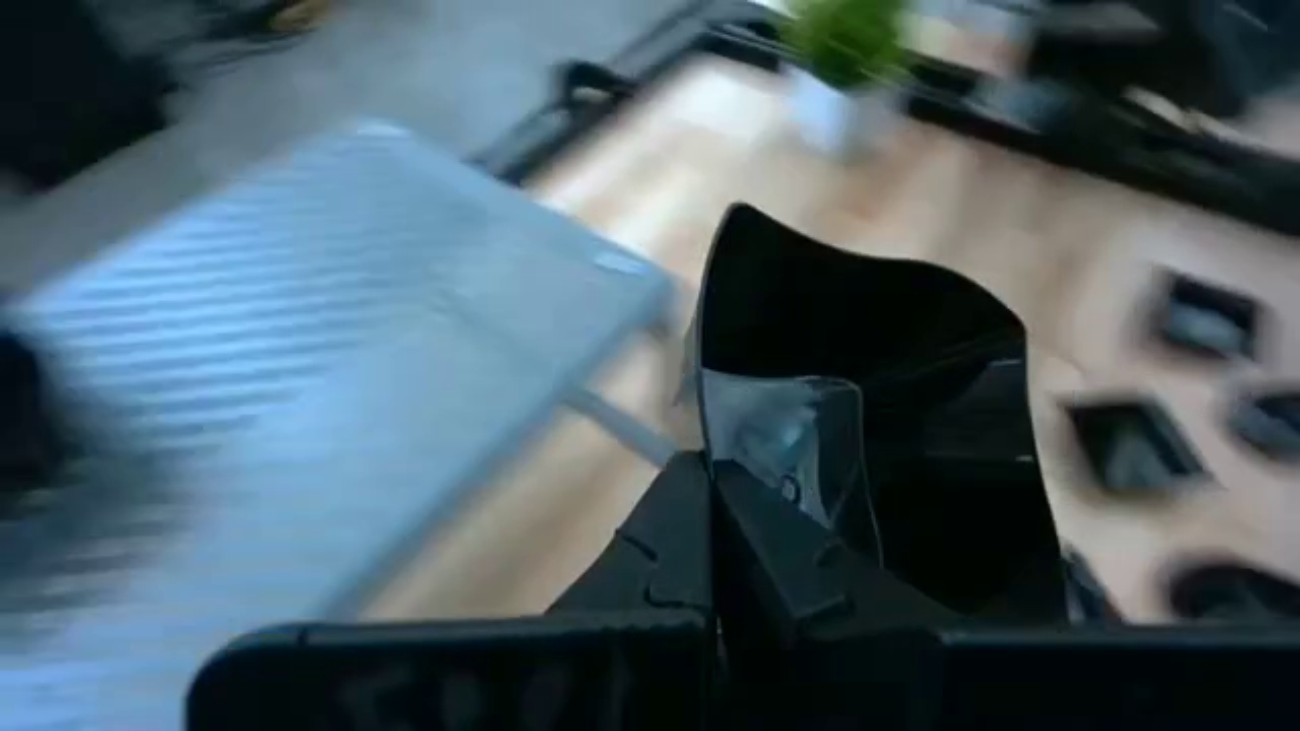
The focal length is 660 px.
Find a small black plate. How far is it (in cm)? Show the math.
Position in the image: (1144, 459)
Opposite edges: (1116, 401), (1159, 493)
Size in the image = √((1159 − 1116)² + (493 − 401)²) = 102 px
True size ≈ 5.8 cm
Distance from the camera = focal length × true size / size in the image = 660 × 5.8 / 102 = 37.5 cm
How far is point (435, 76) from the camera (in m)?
2.187
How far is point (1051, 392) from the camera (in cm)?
41.8
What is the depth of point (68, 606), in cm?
20.4
